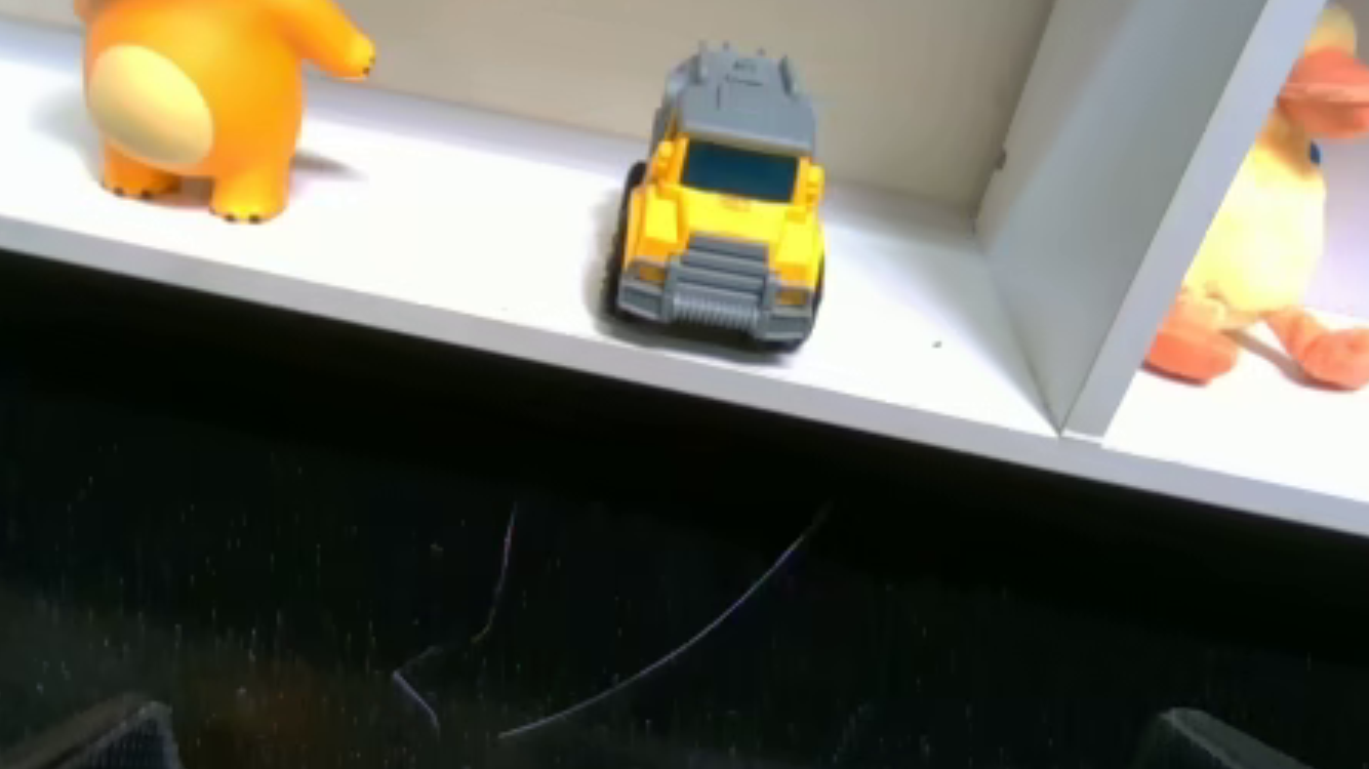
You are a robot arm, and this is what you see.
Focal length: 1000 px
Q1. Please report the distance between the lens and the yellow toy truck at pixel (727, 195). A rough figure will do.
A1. 28 centimeters

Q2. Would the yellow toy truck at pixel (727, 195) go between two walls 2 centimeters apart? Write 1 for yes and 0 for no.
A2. 0

